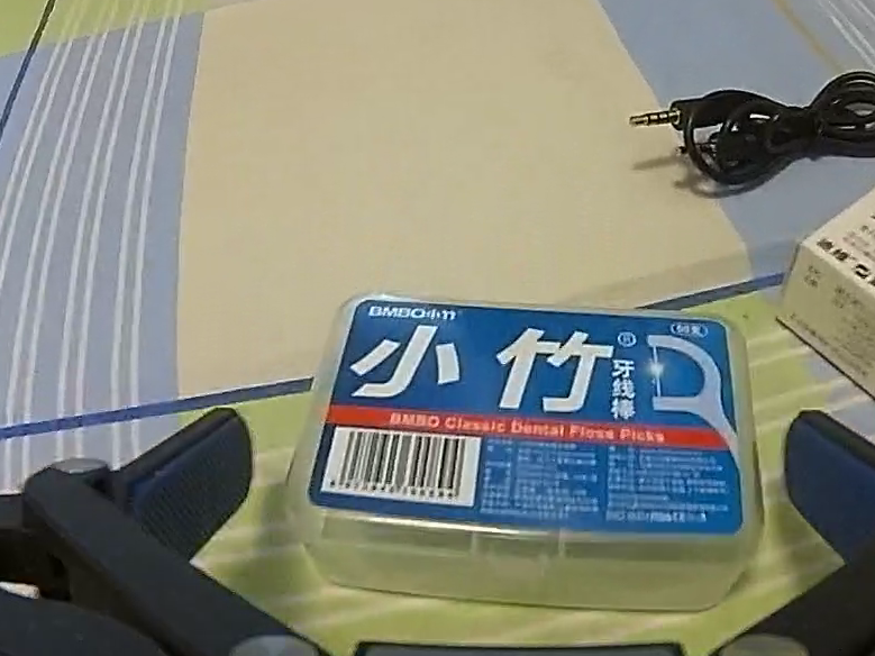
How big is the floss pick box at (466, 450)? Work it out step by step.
Actual span ≈ 8.2 cm
Edges: (301, 439), (758, 471)
Apparent span = √((758 - 301)² + (471 - 439)²) = 458 px
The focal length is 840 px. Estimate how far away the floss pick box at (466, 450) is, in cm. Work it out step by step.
Distance from the camera = focal length × actual span / apparent span = 840 × 8.2 / 458 = 15.0 cm
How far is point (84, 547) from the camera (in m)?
0.073
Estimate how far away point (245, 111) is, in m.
0.253
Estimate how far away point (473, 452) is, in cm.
14.3
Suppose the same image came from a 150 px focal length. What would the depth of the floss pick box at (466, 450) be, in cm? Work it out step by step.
Distance from the camera = focal length × actual span / apparent span = 150 × 8.2 / 458 = 2.7 cm
